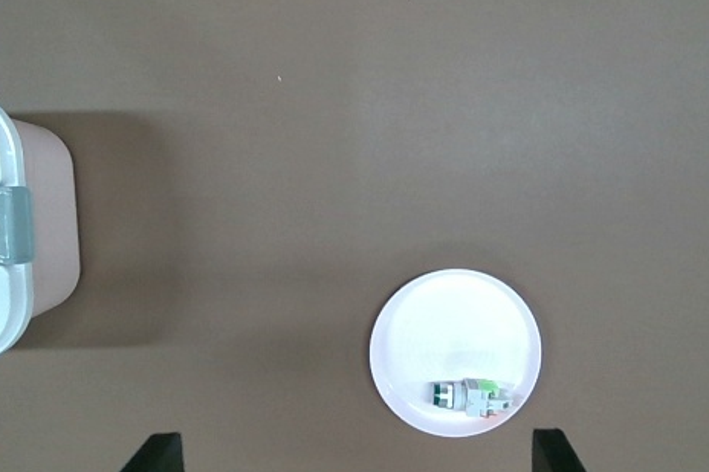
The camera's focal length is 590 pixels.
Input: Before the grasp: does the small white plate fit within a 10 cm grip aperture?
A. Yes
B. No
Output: B
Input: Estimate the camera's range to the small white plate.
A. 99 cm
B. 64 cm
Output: B
